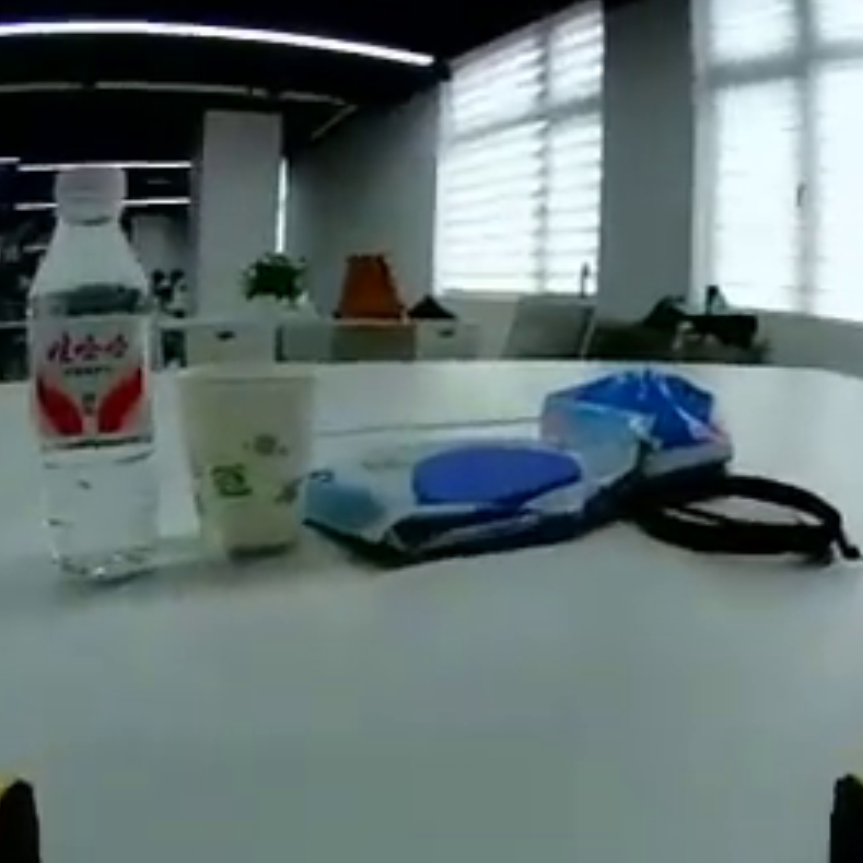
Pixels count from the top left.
Prompt: Estimate the paper cup's real width, not how big it looks in the image.
[1] 5.7 cm [2] 11.0 cm [3] 21.3 cm [4] 41.4 cm
Response: [1]

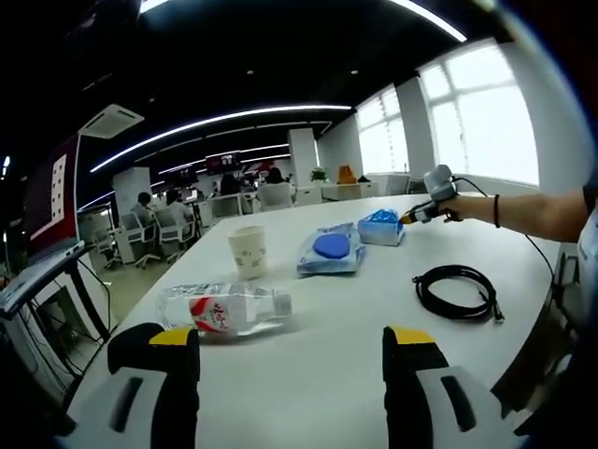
Prompt: Estimate the white paper cup's real width, not how big it looks in the image.
[1] 5.9 cm [2] 12.2 cm
Response: [1]

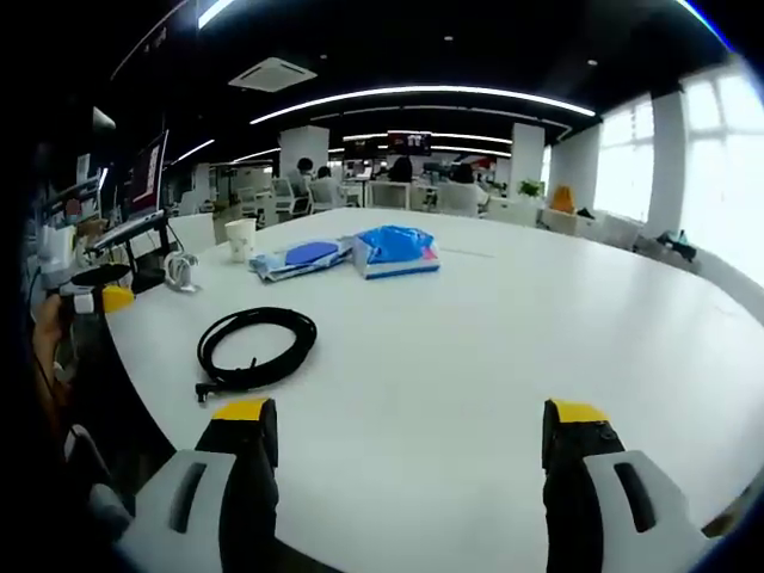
Prompt: Estimate the blue tissue pack near (388, 250)'s real width, not how big it looks in the image.
[1] 8.2 cm [2] 4.1 cm
Response: [1]

